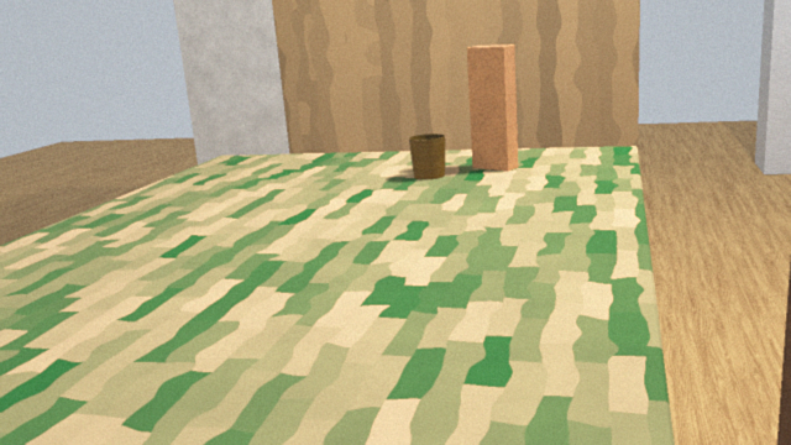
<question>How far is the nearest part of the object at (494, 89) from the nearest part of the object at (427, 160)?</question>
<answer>5 cm</answer>
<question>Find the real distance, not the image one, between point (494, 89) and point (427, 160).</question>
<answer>14 cm</answer>
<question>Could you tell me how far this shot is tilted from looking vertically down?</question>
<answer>74°</answer>
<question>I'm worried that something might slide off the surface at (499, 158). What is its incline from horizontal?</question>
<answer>90°</answer>
